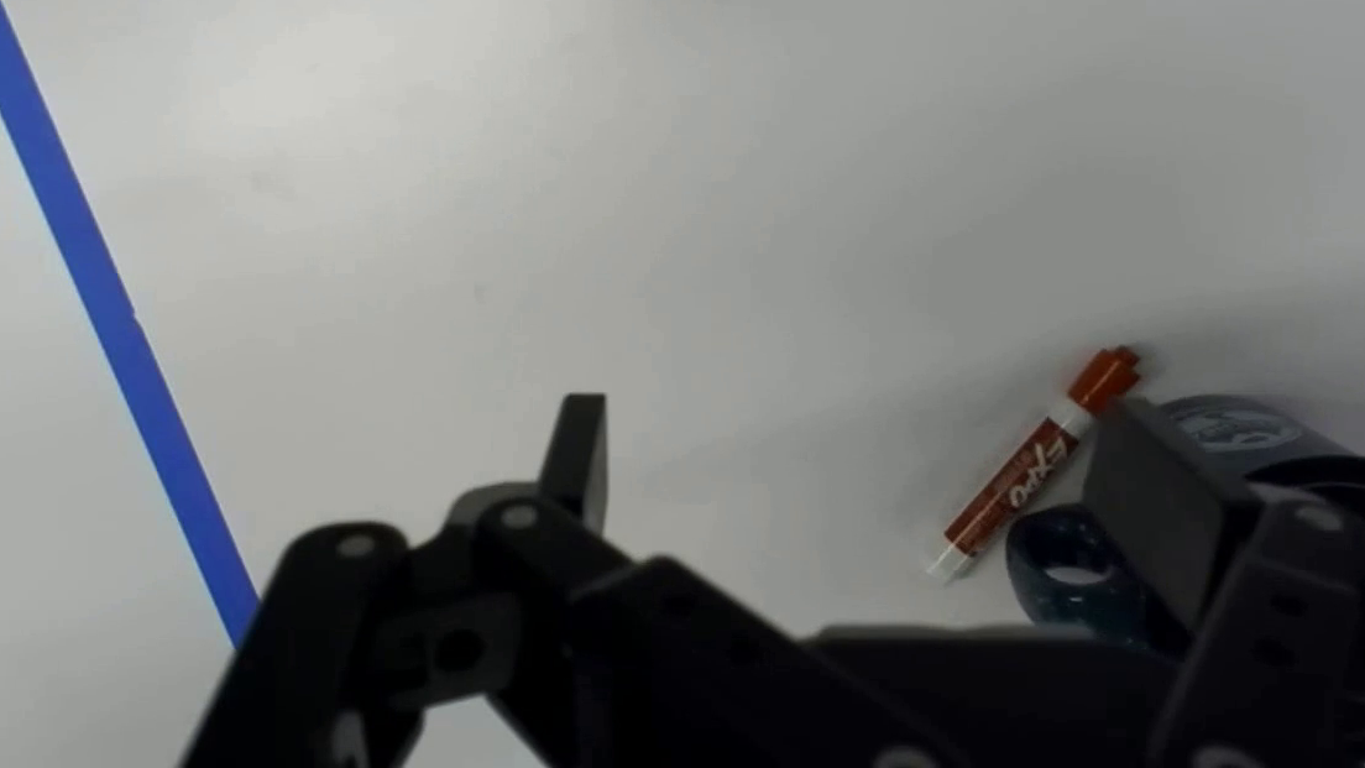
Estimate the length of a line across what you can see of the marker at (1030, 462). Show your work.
Real span: about 12.1 cm
Edges: (933, 571), (1131, 350)
Span in the image = sqrt((1131 - 933)^2 + (571 - 350)^2) = 297 px
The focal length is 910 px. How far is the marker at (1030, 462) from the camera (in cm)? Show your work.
Distance from the camera = focal length * real span / span in the image = 910 * 12.1 / 297 = 37.1 cm
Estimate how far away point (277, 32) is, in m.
0.387
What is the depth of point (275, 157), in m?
0.399
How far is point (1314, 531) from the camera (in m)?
0.112
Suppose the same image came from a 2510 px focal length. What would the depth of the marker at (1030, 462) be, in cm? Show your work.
Distance from the camera = focal length * real span / span in the image = 2510 * 12.1 / 297 = 102.3 cm
